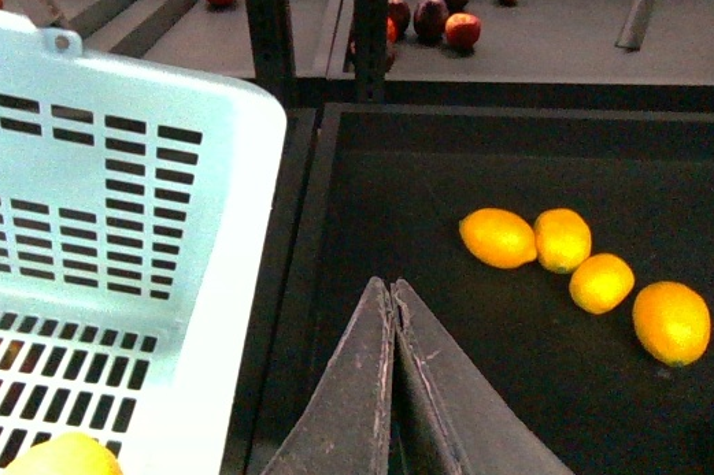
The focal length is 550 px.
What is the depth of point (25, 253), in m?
0.375
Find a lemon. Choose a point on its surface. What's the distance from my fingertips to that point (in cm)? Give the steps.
Where the fingertips would meet: at (386, 298), depth: about 10.0 cm
Lemon: at (496, 234), depth: about 63.5 cm
Forward = object depth - fingertip depth = 63.5 - 10.0 = 53.5 cm
Right of the fingertips: about 17.0 cm
Down from the fingertips: about 4.6 cm
Distance = sqrt(forward^2 + right^2 + down^2) = sqrt(53.5^2 + 17.0^2 + 4.6^2) = 56.3 cm
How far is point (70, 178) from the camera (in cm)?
33.1
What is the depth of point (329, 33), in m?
1.131
